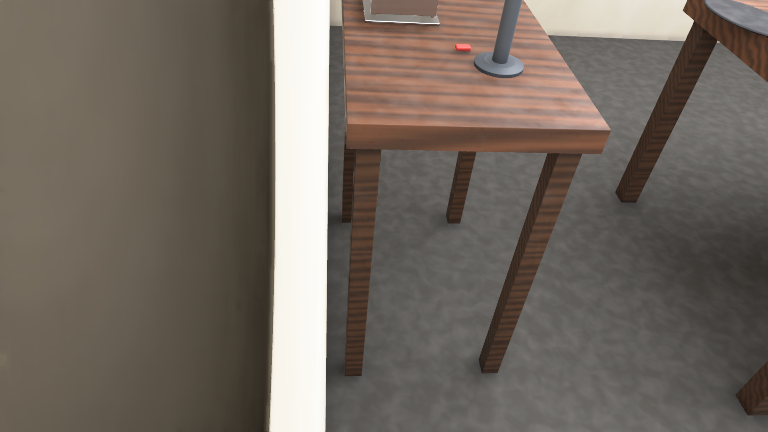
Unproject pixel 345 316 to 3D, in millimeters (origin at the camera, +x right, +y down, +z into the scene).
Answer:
(-109, 284, 1554)

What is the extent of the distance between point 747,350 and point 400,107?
1331mm

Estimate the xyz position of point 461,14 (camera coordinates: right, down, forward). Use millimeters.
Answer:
(174, -453, 1235)

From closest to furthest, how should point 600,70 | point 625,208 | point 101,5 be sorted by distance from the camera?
point 101,5, point 625,208, point 600,70

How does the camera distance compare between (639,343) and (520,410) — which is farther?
(639,343)

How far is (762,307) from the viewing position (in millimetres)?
1698

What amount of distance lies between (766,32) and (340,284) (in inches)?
50.19

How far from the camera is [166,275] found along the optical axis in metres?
0.349

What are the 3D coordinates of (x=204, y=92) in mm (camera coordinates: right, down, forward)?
(-147, -101, 451)

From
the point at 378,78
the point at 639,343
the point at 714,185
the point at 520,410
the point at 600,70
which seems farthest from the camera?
the point at 600,70

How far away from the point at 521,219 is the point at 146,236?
1.725 meters

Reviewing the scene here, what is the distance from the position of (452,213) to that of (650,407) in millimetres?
803

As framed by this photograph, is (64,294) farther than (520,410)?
No

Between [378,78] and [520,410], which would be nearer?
[378,78]

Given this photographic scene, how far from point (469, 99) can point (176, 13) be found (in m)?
0.657

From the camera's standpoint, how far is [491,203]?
197.4 centimetres

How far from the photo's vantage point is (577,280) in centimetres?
172.4

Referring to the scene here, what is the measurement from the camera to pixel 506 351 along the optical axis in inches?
59.30

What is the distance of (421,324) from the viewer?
5.094 feet

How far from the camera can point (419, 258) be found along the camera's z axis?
1.744m

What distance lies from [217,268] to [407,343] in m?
1.058

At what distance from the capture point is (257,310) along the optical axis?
0.806 m

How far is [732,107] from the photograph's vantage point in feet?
8.696
